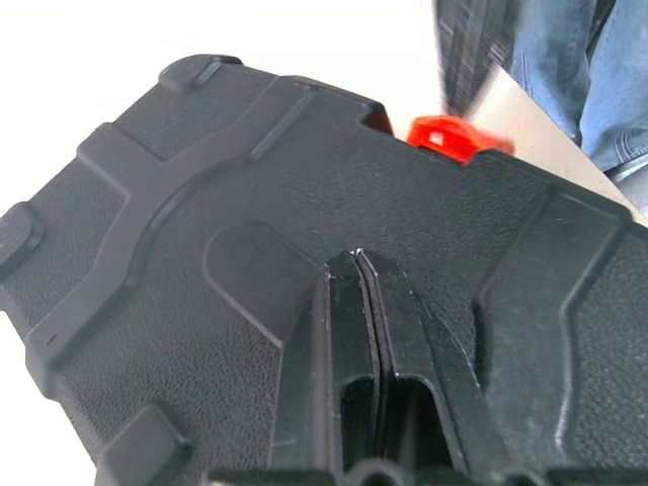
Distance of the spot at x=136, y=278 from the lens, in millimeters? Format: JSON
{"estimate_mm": 128}

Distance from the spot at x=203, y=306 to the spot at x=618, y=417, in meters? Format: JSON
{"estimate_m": 0.102}

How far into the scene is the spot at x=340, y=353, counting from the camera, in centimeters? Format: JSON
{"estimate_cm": 6.1}

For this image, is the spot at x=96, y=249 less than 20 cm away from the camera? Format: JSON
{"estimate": true}

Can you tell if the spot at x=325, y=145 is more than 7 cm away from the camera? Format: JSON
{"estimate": true}

